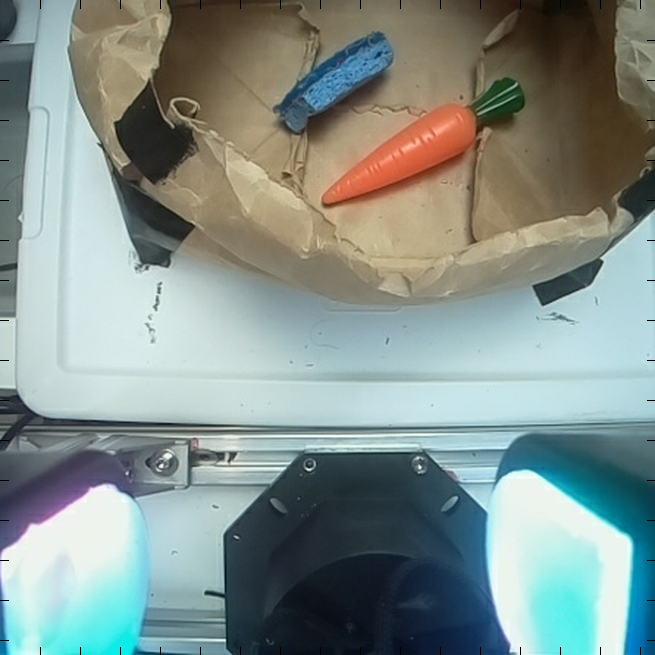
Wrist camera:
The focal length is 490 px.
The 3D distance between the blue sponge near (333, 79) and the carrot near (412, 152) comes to 5.8 centimetres.
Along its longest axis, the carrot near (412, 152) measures 12.4 centimetres.
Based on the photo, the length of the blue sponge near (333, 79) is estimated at 7.7 centimetres.
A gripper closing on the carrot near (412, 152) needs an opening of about 2.7 centimetres.
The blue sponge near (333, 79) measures 2.1 centimetres across.
